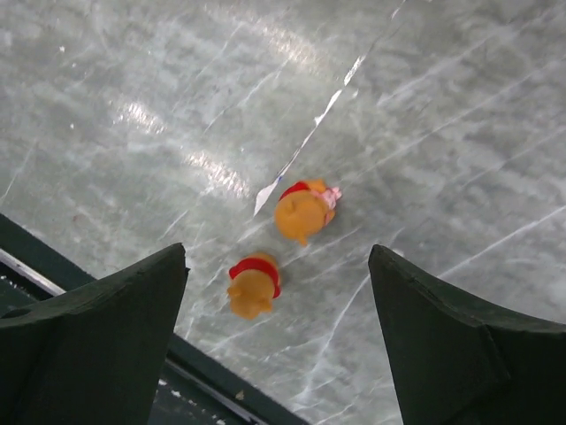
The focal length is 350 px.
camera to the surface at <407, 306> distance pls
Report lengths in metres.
0.101m or so.

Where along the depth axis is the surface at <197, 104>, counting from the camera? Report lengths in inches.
It's roughly 8.0in from the lens.

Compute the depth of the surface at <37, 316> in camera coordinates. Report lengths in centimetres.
The surface at <37, 316> sits about 7.1cm away.

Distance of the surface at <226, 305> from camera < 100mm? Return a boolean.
False

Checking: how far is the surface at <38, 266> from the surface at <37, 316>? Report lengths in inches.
It comes to 8.3in.

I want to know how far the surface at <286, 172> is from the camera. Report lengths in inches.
Maybe 8.1in.

